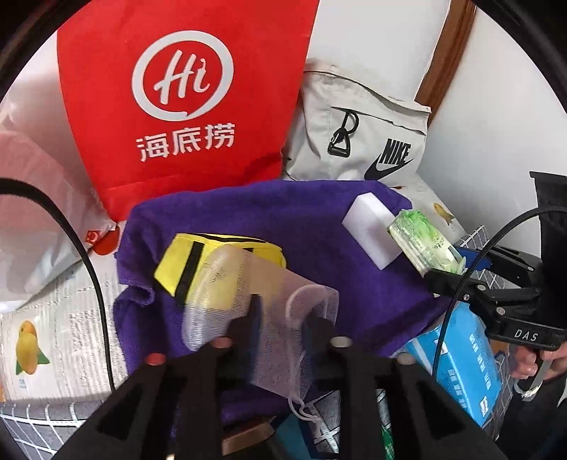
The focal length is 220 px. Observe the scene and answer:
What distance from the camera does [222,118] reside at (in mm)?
173

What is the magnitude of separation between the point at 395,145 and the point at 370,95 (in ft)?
0.30

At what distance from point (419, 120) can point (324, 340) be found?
0.44 meters

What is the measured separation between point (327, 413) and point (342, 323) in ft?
0.29

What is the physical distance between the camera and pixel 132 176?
0.584ft

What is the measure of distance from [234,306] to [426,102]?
0.69 meters

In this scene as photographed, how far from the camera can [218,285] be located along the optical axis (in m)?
0.16

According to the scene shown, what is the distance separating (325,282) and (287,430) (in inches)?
5.91

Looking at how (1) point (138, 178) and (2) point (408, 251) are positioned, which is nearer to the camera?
(2) point (408, 251)

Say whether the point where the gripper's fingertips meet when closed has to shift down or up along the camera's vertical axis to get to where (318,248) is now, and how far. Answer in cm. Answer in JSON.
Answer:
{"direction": "up", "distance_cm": 3.2}

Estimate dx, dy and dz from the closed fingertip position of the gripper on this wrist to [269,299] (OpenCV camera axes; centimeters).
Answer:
(-0.7, 0.5, 2.5)

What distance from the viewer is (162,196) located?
201mm

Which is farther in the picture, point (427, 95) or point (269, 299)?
point (427, 95)

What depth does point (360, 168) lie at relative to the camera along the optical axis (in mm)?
282

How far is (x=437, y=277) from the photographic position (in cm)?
13.1

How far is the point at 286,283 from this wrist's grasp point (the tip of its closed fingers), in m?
0.04

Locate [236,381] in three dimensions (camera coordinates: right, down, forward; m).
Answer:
(-0.015, 0.048, 0.064)

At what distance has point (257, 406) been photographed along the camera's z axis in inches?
4.42

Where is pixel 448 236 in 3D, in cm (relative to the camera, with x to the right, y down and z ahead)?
(33.0, -1.9, 33.1)

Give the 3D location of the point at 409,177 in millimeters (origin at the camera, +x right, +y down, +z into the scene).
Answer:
(271, -144, 380)

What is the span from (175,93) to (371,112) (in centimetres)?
24.4

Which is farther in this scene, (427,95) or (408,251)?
(427,95)

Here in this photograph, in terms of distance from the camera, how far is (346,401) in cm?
5.0

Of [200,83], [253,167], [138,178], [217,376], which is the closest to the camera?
[217,376]

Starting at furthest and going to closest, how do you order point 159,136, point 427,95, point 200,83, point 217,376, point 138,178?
1. point 427,95
2. point 138,178
3. point 159,136
4. point 200,83
5. point 217,376

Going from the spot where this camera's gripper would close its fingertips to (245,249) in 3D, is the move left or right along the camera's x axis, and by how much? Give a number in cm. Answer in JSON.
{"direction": "left", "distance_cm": 3.0}

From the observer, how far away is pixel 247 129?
19.3cm
